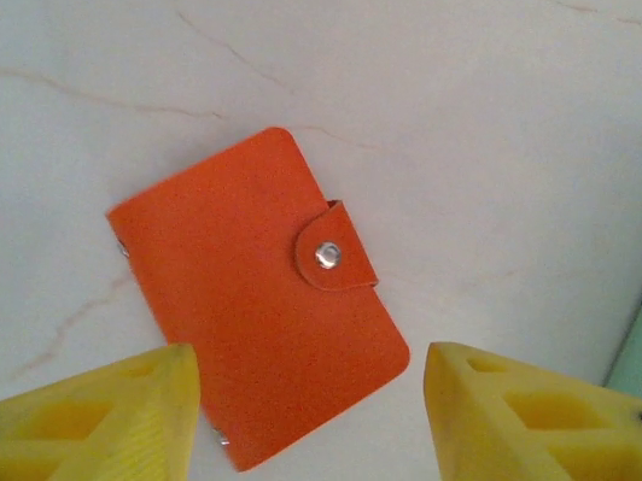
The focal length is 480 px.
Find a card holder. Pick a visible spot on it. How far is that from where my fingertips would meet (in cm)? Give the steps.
Where the fingertips would meet: at (311, 367), depth ≈ 9.4 cm
Card holder: at (261, 342), depth ≈ 16.4 cm
Ahead = object depth − fingertip depth = 16.4 − 9.4 = 7.0 cm
Right of the fingertips ≈ -1.6 cm
Down from the fingertips ≈ 1.8 cm
Straight-line distance = √(ahead² + right² + down²) = √(7.0² + (-1.6)² + 1.8²) = 7.4 cm
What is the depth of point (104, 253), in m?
0.175
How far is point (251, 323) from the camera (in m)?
0.164
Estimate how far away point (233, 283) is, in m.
0.165
